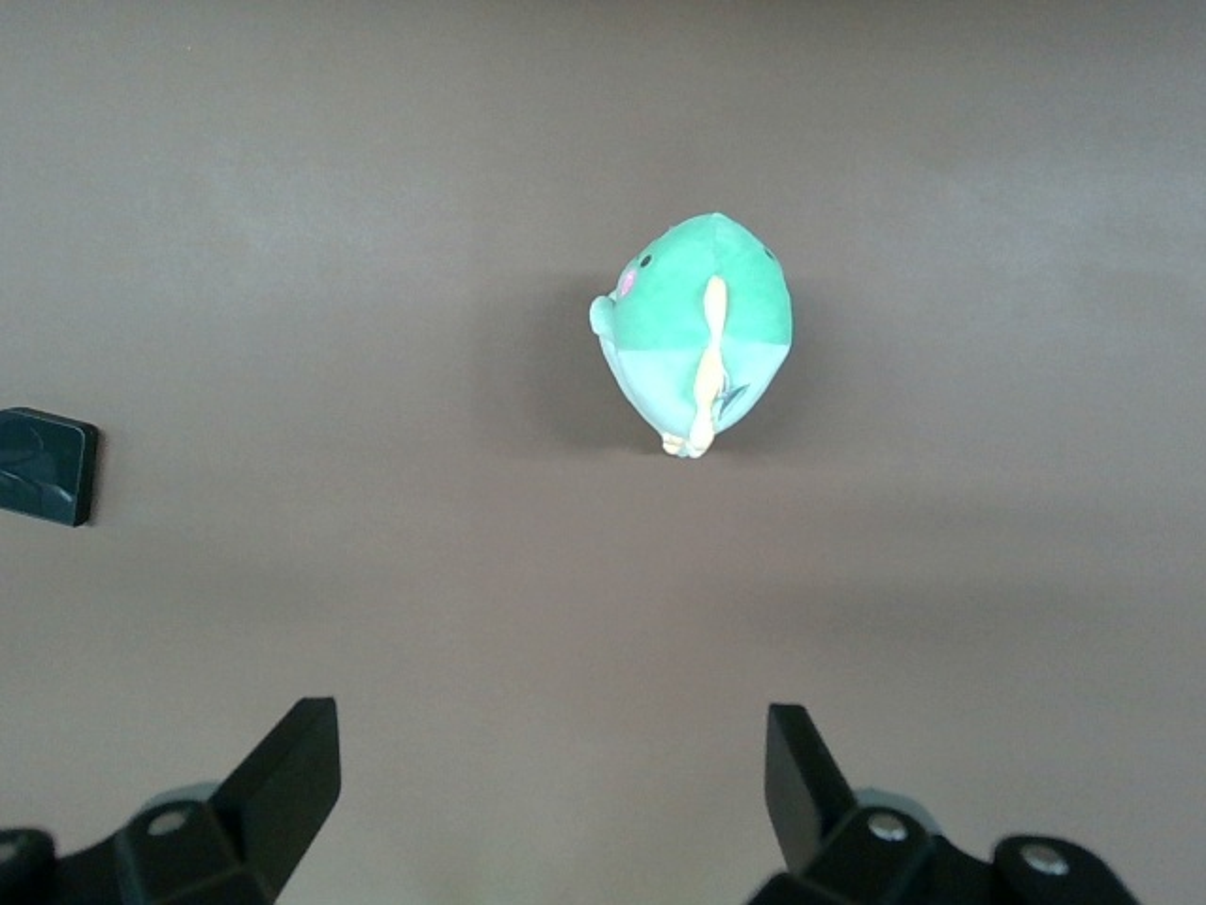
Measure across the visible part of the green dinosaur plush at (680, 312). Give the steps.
Actual span ≈ 10.7 cm
Edges: (631, 260), (760, 397)
Span in pixels = sqrt((760 - 631)^2 + (397 - 260)^2) = 188 px
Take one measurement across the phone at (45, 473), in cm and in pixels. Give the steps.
Actual span ≈ 8.6 cm
Edges: (42, 519), (50, 416)
Span in pixels = sqrt((50 - 42)^2 + (519 - 416)^2) = 103 px
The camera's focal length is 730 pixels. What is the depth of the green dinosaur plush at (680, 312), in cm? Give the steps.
Distance from the camera = focal length * actual span / span in pixels = 730 * 10.7 / 188 = 41.5 cm
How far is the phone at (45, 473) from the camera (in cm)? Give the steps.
Distance from the camera = focal length * actual span / span in pixels = 730 * 8.6 / 103 = 61.0 cm
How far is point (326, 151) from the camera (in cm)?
54.9
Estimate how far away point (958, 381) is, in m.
0.568
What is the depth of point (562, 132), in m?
0.543
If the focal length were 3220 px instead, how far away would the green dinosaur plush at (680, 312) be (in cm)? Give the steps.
Distance from the camera = focal length * actual span / span in pixels = 3220 * 10.7 / 188 = 183.3 cm
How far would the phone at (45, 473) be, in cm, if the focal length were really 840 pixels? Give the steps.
Distance from the camera = focal length * actual span / span in pixels = 840 * 8.6 / 103 = 70.1 cm
